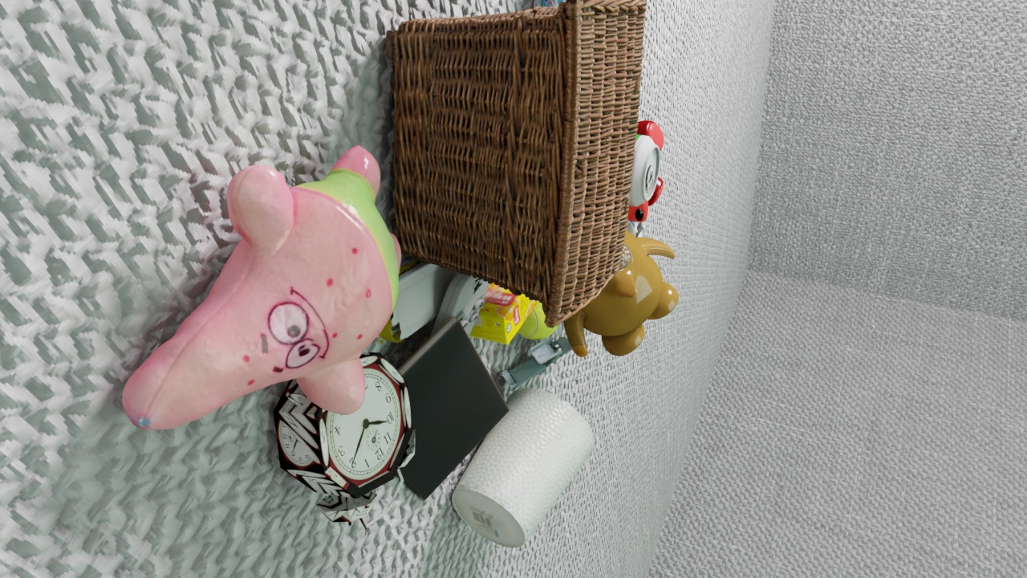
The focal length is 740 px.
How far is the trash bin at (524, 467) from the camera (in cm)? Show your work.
Opposite edges: (567, 402), (478, 534)
Real span ~ 20.1 cm
Span in pixels = sqrt((567 - 478)**2 + (534 - 402)**2) = 159 px
Distance from the camera = focal length * real span / span in pixels = 740 * 20.1 / 159 = 93.5 cm
